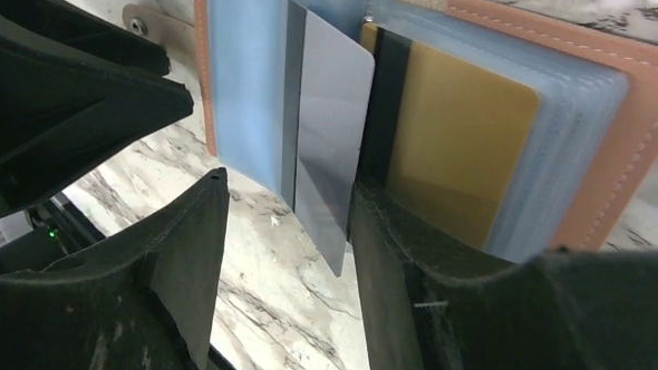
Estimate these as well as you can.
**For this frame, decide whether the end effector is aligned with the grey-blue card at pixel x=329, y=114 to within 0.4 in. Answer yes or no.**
No.

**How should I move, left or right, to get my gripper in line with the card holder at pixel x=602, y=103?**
Right.

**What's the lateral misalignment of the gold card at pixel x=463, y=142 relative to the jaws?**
4.7 cm right.

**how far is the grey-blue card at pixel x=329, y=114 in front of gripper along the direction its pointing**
1.3 cm.

